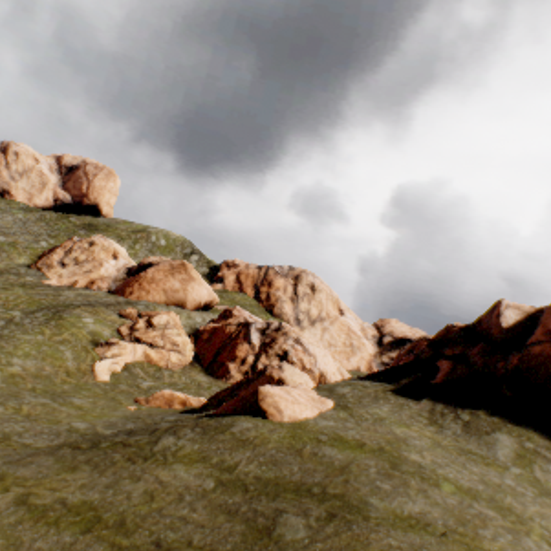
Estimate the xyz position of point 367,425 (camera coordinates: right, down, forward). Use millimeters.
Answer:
(2828, 4793, 19174)

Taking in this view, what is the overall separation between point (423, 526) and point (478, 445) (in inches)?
295

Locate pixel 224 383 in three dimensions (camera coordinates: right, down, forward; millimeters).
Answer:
(-3658, 7375, 40028)

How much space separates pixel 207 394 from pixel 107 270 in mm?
27256

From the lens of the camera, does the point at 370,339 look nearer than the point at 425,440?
No

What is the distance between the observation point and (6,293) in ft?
148

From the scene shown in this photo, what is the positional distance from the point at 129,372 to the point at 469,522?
26.8 meters

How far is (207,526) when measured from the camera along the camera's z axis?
1272cm

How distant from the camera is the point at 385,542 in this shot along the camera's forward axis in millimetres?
11690

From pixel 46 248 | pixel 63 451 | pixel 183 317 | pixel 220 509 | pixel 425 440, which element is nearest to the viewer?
pixel 220 509

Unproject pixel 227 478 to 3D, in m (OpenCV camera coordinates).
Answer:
(-1.26, 5.09, 14.81)

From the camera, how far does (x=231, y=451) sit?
1627 cm

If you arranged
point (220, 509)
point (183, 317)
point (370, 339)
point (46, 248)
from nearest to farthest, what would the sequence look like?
point (220, 509) → point (183, 317) → point (46, 248) → point (370, 339)

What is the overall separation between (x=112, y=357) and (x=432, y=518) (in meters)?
27.0

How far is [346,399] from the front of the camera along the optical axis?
22.2 m

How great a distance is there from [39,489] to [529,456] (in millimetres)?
14492

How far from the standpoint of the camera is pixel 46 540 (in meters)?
12.0

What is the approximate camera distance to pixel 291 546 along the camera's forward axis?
459 inches

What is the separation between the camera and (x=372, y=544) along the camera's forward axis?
37.9ft

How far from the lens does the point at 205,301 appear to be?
184ft

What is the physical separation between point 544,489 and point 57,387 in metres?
23.2

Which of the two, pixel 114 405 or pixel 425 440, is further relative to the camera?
pixel 114 405

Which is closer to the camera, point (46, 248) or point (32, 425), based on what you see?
point (32, 425)
